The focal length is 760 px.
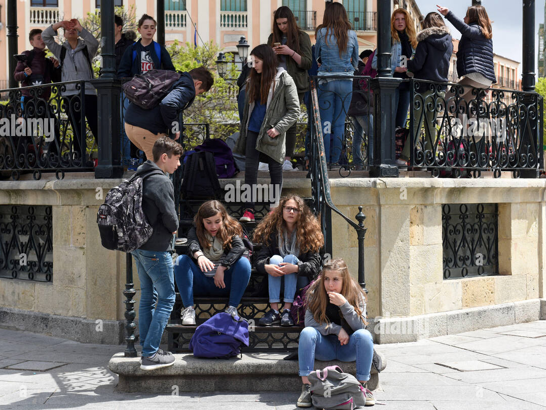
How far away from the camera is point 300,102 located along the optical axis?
8.91 metres

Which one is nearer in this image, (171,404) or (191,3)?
(171,404)

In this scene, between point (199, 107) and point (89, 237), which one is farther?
point (199, 107)

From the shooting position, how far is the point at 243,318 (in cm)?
667

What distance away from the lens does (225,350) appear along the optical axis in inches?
243

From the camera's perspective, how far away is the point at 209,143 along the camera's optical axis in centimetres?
879

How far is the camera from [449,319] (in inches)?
340

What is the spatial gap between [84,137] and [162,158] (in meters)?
2.77

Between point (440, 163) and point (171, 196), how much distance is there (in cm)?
404

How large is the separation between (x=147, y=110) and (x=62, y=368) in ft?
8.80

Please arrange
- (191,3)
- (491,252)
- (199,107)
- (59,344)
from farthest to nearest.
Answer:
(191,3)
(199,107)
(491,252)
(59,344)

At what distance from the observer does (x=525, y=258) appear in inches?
383

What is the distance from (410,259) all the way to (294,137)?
2048 mm

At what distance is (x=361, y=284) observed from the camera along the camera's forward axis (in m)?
6.88

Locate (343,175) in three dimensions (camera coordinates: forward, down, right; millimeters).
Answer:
(8493, -326, 787)

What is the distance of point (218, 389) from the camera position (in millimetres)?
6126

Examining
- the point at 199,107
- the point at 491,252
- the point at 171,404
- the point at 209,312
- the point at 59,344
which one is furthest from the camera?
the point at 199,107

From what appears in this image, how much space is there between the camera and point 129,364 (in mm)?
6032

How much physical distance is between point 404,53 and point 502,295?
3.27 m

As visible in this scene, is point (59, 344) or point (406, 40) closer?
point (59, 344)

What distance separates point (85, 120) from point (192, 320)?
3.41 m

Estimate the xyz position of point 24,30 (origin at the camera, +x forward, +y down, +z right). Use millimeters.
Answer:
(42454, -9846, -14002)

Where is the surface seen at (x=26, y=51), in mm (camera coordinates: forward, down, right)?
(10586, -2157, -3471)
